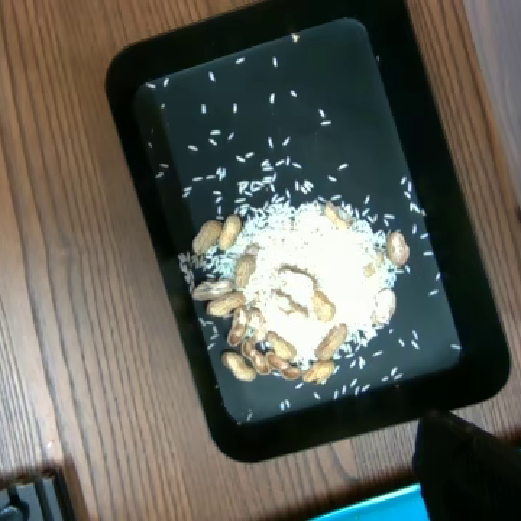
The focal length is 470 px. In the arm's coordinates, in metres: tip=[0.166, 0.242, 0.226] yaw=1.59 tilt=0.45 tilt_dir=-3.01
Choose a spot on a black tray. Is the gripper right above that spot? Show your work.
Black tray: pixel (358, 57)
Where the gripper would land: (209, 307)
Gap right in the picture ≈ 0.098 m
Gap up in the picture ≈ 0.171 m
Picture right, in the arm's axes = (cos(yaw), sin(yaw)) = (cos(1.59), sin(1.59)) = (-0.019, 1.000)
Picture up, in the arm's axes = (-sin(yaw), cos(yaw)) = (-1.000, -0.019)
Move = gap right × picture right + gap up × picture up = 0.098 × (-0.019, 1.000) + 0.171 × (-1.000, -0.019) = (-0.173, 0.095) m
New position = tip + move = (0.166, 0.242) + (-0.173, 0.095) = (-0.007, 0.337) m
Distance to move = √((-0.173)² + 0.095²) = 0.197 m
Lined up (within 0.02 m)? 0.197 ≥ 0.02, so no
